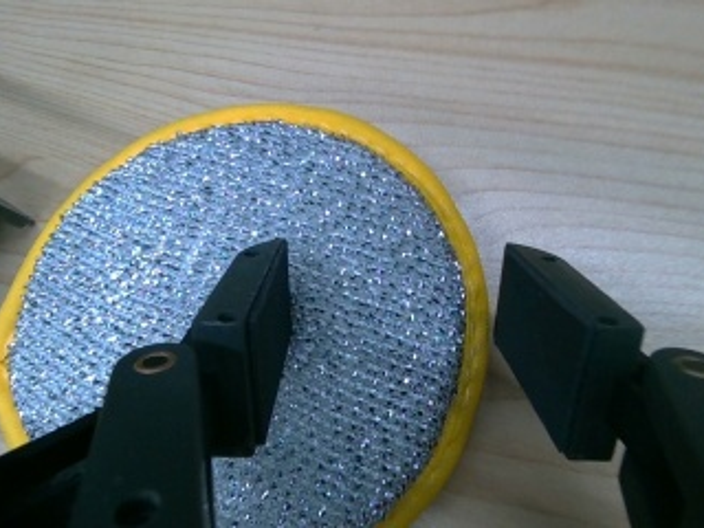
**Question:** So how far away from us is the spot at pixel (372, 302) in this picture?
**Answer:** 10.4 centimetres

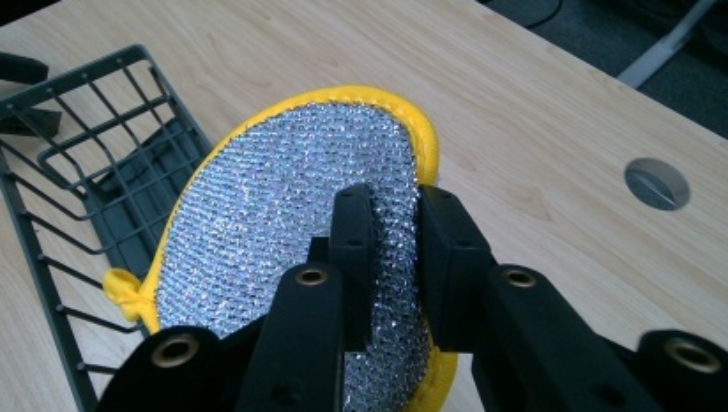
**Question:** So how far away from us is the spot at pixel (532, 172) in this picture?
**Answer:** 30.8 centimetres

